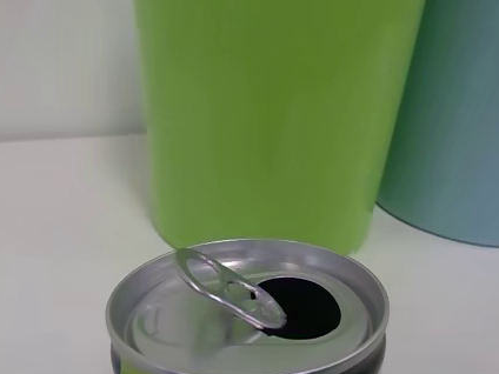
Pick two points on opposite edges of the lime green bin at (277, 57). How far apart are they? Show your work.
Actual size ≈ 13.2 cm
Edge pixels: (142, 65), (407, 65)
Size in the image = 407 - 142 = 265 px
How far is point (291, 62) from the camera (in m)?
0.198
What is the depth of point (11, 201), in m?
0.327
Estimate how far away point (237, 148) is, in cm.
22.3
